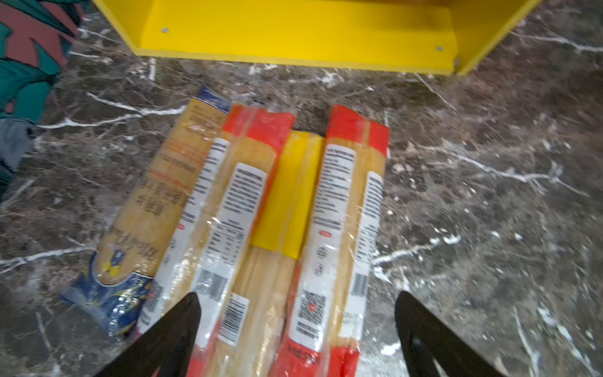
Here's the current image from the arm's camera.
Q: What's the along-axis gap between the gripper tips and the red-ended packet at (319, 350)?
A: I'd say 4.1 centimetres.
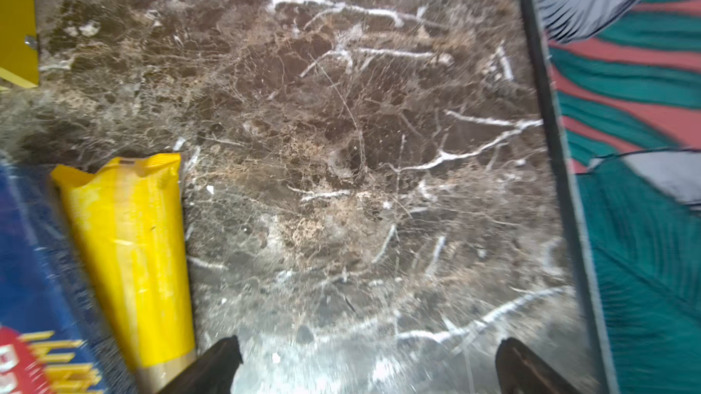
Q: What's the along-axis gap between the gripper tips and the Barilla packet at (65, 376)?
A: I'd say 3.8 centimetres.
